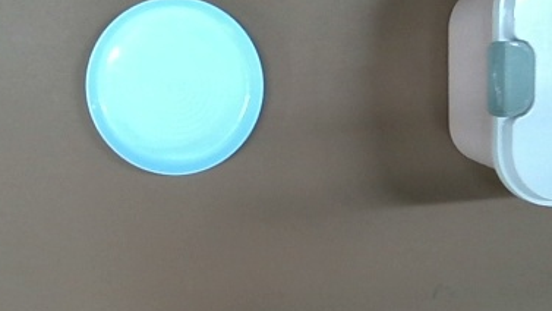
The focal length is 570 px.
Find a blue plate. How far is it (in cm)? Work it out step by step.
Pixel: (174, 79)
Edges: (87, 85), (262, 85)
Size in the image = 262 - 87 = 175 px
True size ≈ 18.5 cm
Distance from the camera = focal length * true size / size in the image = 570 * 18.5 / 175 = 60.3 cm
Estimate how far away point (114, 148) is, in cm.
59.9
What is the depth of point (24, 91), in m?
0.598
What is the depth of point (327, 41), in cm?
62.2
